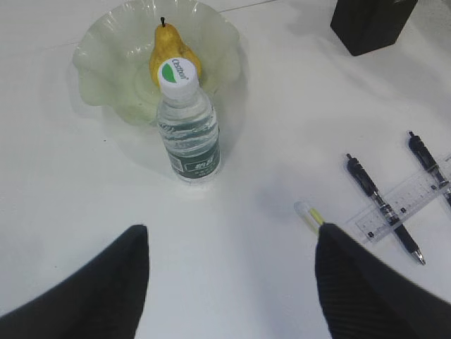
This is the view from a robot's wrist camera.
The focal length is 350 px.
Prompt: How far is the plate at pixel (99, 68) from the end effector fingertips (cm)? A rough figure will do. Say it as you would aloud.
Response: Forty-two centimetres

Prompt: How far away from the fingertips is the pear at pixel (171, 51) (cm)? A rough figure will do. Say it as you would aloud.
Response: Thirty-six centimetres

